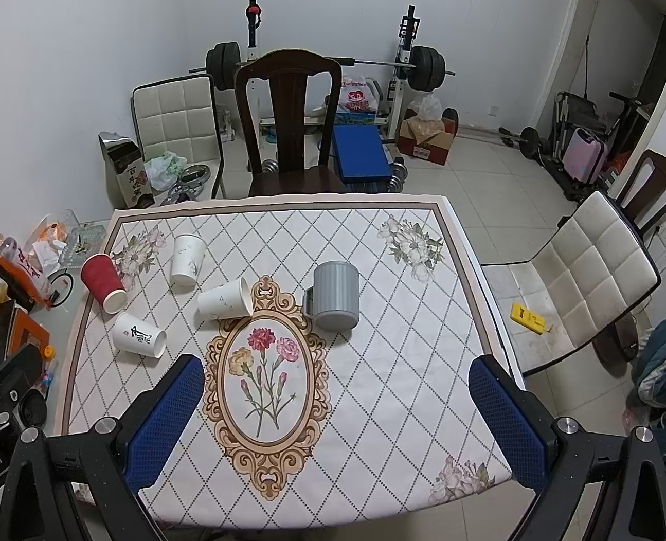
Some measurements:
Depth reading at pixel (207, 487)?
38.2 centimeters.
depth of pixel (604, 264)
74.2 centimeters.
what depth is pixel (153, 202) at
116.0 centimeters.
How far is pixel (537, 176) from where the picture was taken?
224.9 centimeters.
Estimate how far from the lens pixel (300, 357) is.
53.1 centimeters.
